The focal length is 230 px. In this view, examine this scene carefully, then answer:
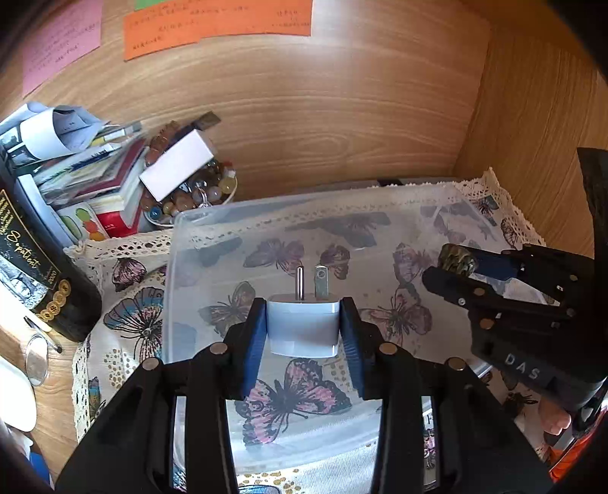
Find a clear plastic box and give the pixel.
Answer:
(179, 228)

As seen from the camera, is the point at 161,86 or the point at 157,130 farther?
the point at 157,130

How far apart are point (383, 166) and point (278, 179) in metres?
0.17

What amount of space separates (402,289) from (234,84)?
27.3 cm

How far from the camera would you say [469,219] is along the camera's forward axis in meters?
0.28

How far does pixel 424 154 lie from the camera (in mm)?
340

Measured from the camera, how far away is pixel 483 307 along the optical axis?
0.302 feet

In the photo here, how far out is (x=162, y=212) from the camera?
19.6 cm

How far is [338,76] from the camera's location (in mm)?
224

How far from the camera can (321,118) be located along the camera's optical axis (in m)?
0.26

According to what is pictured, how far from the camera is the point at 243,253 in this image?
0.22 meters

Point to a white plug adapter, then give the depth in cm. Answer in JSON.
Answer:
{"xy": [302, 327], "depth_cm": 10.2}

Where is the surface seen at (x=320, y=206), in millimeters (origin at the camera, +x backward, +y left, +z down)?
(-255, -18, -43)

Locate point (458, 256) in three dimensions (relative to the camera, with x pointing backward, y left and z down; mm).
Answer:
(-134, -105, 8)

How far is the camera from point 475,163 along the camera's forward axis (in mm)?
320

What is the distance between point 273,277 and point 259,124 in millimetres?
178

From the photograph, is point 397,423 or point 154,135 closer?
point 397,423

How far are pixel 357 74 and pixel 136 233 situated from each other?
0.993ft

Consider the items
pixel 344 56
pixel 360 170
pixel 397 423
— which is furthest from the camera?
pixel 360 170

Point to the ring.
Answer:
(456, 258)
